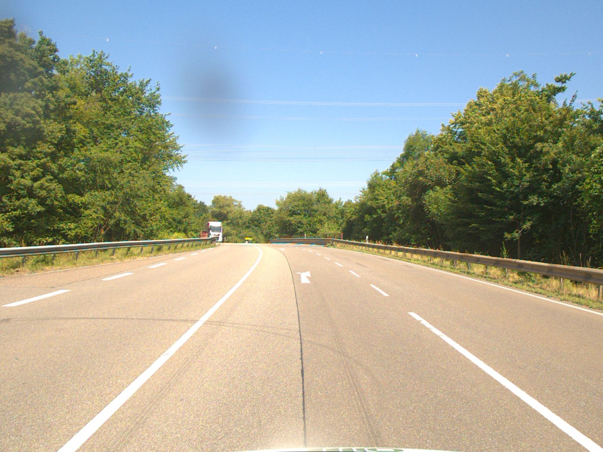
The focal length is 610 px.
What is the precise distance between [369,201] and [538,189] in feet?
108

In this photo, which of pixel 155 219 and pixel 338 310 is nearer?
pixel 338 310

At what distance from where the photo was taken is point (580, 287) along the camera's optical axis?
15560mm

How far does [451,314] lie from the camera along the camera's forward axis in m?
11.0

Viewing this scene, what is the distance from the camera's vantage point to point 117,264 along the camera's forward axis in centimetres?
2500

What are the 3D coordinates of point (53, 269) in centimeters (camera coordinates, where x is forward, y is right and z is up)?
(2112, -848, -143)

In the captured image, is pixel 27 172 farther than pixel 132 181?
No

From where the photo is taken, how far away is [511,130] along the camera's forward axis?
29884mm

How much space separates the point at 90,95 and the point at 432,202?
29054 millimetres

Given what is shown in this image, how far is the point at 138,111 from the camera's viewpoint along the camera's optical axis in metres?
49.4

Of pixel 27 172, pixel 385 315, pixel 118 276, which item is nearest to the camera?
pixel 385 315

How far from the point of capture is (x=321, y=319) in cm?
1025

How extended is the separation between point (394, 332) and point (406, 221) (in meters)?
42.8

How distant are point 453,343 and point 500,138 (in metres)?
27.4

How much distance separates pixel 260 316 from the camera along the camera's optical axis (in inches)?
414

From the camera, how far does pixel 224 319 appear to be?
10.2 metres

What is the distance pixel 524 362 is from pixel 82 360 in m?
5.10

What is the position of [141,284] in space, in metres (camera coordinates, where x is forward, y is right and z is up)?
(16.23, -4.21, -1.47)

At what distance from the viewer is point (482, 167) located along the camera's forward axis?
1269 inches

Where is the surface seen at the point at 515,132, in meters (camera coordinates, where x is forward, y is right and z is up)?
(30.08, 10.73, 4.45)

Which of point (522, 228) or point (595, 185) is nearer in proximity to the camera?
point (595, 185)

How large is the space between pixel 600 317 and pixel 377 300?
4.49 meters

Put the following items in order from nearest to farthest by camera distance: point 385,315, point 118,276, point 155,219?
point 385,315 → point 118,276 → point 155,219
